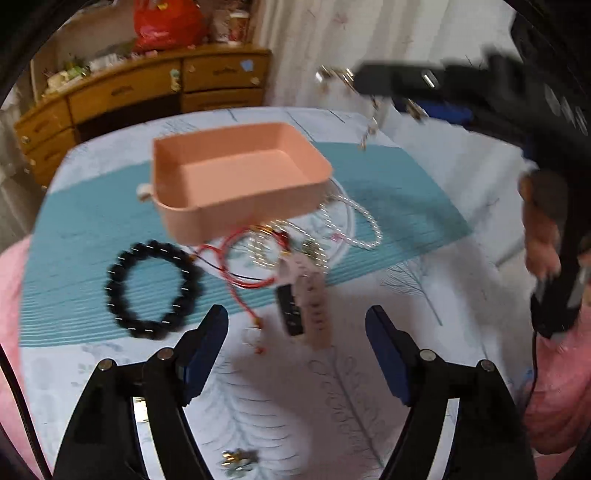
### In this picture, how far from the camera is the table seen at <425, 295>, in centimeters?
About 22.3 centimeters

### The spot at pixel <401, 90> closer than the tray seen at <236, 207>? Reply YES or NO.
YES

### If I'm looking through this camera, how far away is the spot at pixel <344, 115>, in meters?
About 0.453 meters

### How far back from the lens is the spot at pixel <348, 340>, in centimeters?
About 18.1 centimeters

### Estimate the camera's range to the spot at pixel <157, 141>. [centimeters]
About 20.1 centimeters

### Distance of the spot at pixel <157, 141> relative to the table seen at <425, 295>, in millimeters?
About 348 millimeters

